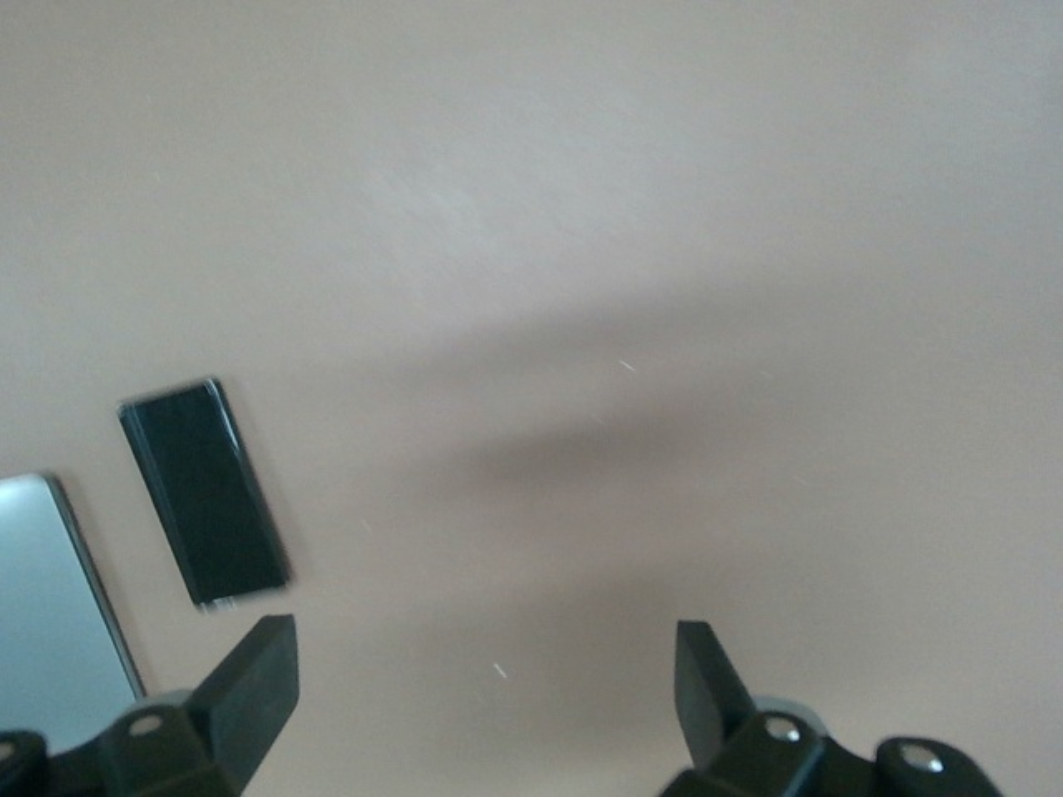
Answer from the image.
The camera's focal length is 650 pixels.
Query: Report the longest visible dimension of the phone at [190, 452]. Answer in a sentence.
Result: The estimate for the length of the phone at [190, 452] is 15.3 cm.
